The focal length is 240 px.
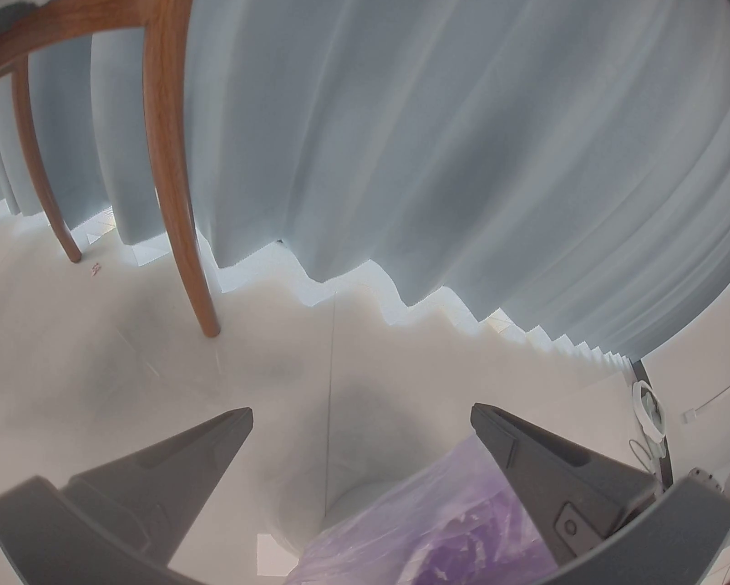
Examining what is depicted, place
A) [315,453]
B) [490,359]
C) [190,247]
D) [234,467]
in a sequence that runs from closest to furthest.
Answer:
[190,247]
[234,467]
[315,453]
[490,359]

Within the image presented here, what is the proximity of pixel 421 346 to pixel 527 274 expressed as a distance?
0.272 metres

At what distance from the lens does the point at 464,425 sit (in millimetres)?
408

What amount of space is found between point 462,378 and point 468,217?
1.119 ft

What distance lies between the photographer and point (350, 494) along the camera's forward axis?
26.8cm

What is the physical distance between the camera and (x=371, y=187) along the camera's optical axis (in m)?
0.324

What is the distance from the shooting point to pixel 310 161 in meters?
0.312

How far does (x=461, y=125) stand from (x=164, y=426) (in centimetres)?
57.9

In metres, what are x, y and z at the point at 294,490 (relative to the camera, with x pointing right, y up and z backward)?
(-0.092, -0.263, -0.247)

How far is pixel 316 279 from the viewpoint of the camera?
1.410 ft

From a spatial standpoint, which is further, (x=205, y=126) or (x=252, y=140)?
(x=252, y=140)

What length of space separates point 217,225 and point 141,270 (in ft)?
0.648

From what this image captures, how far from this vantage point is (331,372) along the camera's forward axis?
375 mm

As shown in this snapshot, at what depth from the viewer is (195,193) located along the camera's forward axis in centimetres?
25.5

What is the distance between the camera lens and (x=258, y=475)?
241 millimetres

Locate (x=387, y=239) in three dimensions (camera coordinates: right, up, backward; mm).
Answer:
(42, 99, -434)

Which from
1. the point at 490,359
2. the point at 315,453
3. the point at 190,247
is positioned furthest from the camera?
the point at 490,359

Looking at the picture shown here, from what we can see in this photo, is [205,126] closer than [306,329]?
Yes

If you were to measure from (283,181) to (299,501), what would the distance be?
0.464 meters

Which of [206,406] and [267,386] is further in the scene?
[267,386]

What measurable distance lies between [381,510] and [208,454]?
34.1 cm

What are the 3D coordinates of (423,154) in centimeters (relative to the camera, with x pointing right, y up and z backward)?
(8.8, 20.8, -32.1)

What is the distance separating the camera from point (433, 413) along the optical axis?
401 millimetres
